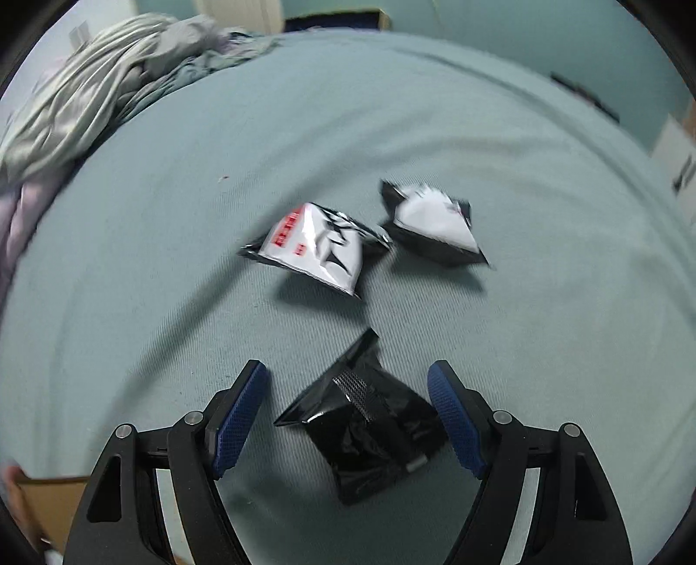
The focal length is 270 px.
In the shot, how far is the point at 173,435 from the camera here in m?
0.06

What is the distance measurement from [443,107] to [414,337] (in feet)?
0.84

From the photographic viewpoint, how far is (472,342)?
0.12 meters

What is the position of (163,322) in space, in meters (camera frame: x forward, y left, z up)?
(0.127, 0.105, -0.017)

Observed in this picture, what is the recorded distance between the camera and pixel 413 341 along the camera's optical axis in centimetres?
12.4

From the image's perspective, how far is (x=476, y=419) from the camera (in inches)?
2.85

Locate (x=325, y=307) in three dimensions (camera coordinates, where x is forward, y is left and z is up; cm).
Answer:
(13.2, 1.1, -0.8)

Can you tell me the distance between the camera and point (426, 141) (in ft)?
0.63

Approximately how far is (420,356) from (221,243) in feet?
0.42

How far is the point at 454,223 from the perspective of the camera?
0.395 feet

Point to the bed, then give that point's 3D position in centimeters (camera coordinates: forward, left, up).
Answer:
[175, 261], at (14.5, 10.9, 1.9)

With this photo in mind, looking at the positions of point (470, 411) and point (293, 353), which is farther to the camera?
point (293, 353)

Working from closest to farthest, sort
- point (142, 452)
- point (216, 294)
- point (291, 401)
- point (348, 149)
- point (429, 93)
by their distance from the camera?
point (142, 452) < point (291, 401) < point (216, 294) < point (348, 149) < point (429, 93)

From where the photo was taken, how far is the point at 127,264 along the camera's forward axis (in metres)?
0.14

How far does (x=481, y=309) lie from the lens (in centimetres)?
13.0

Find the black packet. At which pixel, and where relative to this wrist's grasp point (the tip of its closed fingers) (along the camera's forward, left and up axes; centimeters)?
(366,430), offset (-4.0, -0.6, -1.4)

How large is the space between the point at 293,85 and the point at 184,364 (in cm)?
32.7

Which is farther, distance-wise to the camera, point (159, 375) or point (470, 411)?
point (159, 375)

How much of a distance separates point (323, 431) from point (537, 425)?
0.11 m
